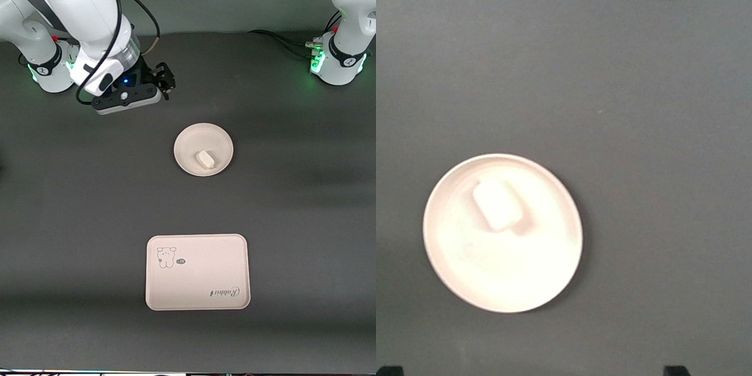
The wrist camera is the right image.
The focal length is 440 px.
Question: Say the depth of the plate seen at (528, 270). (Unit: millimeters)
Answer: Around 554mm

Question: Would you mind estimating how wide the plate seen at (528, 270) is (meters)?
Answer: Around 0.198m

